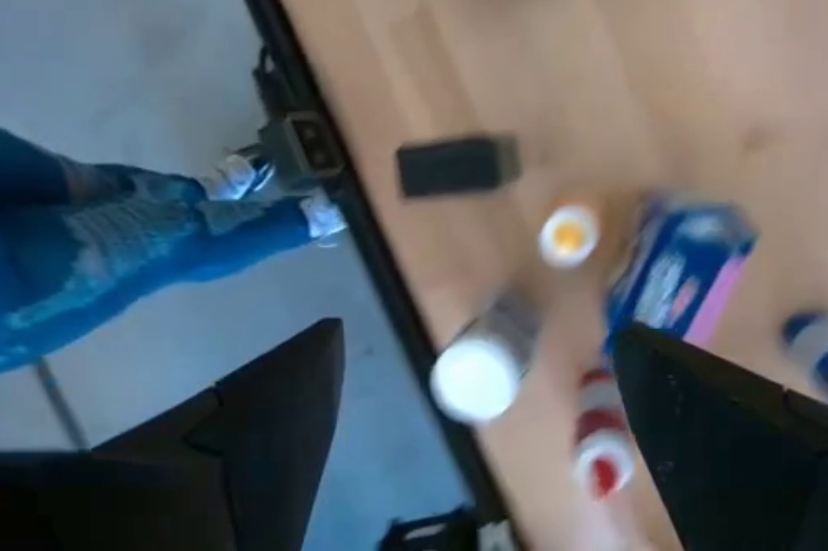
side offset from the gripper to the blue box @ (674, 276)	Right 90 millimetres
approach-axis distance from the gripper tips to the white-capped bottle @ (483, 369)	147 millimetres
TCP approach distance the blue box @ (674, 276)	111 millimetres
